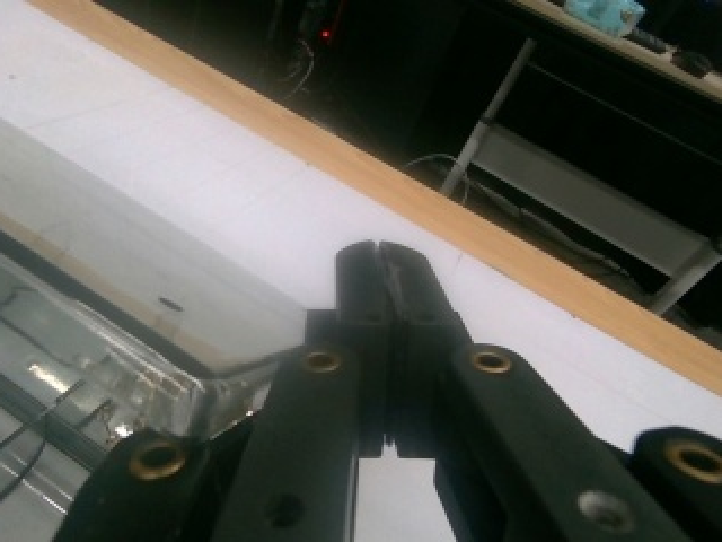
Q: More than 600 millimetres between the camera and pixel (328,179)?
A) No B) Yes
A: A) No
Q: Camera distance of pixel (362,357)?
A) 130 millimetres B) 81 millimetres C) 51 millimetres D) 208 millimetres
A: B) 81 millimetres
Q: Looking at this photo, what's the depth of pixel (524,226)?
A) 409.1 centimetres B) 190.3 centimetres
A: B) 190.3 centimetres
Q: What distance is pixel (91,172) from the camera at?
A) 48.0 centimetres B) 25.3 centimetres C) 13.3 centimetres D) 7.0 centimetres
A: B) 25.3 centimetres
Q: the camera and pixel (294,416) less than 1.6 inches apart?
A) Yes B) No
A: B) No
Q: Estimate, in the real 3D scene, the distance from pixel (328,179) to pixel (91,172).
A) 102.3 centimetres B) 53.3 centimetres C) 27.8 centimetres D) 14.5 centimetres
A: D) 14.5 centimetres
